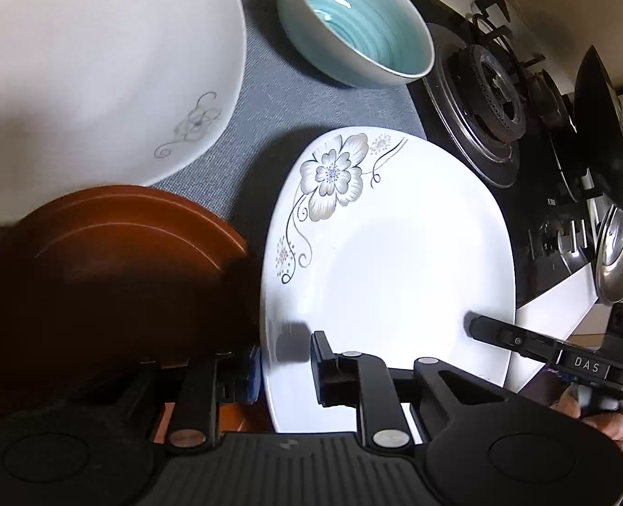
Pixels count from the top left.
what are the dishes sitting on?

they're on a blue-grey surface that looks like fabric.

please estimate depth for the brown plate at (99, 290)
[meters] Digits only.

0.120

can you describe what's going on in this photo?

a black gripper is reaching in over several dishes, including white ones with grey floral designs, a brown one and a bowl that's teal inside. a black gas stove is off to the right, and part of someone's hand shows near the right edge.

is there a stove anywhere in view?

yes, a black gas stove

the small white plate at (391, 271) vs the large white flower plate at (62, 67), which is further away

small white plate

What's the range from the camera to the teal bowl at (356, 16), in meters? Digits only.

0.210

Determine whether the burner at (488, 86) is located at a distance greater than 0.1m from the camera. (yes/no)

Yes.

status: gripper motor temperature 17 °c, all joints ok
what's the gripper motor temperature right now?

17 °c

